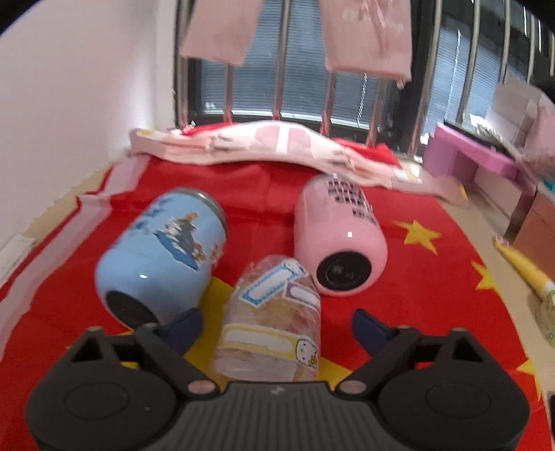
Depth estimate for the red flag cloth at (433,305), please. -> 22.6 cm
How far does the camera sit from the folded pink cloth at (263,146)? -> 48.0 cm
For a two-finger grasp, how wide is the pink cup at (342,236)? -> 7.5 cm
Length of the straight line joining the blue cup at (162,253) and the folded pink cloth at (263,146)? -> 39.0 cm
